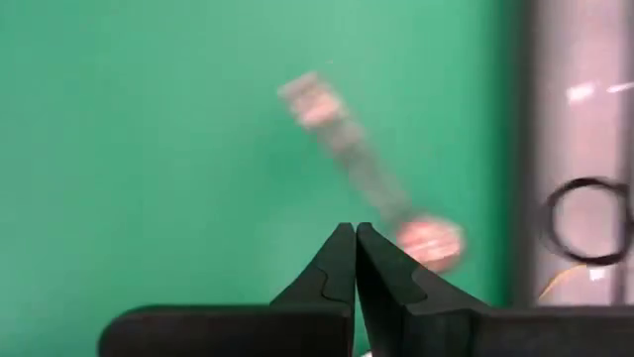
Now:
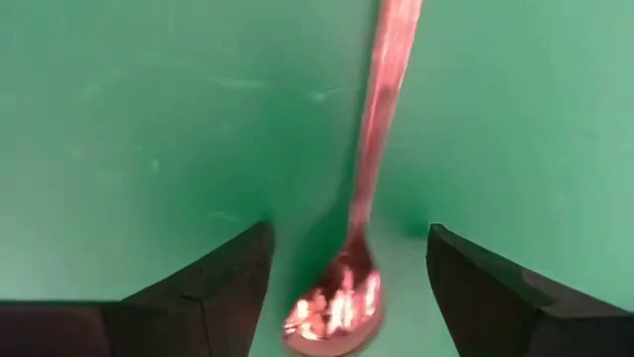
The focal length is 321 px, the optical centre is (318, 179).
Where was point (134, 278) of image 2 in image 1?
out of view
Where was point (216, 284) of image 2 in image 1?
on the gripper
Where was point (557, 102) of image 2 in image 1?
[250, 78]
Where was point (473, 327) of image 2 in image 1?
on the gripper
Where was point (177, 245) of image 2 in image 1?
out of view
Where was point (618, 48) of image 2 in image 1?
[287, 50]
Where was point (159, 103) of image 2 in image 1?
out of view
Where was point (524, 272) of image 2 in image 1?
on the gripper
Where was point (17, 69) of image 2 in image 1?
out of view
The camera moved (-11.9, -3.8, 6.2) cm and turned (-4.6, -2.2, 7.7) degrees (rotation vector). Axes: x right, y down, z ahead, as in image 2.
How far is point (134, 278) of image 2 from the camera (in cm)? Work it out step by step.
Same point in image 1: out of view, so can't triangulate
Depth ≈ 10.7 cm
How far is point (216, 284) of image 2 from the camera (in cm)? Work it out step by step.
Same point in image 1: it moves with the camera, so can't triangulate
Depth ≈ 6.4 cm
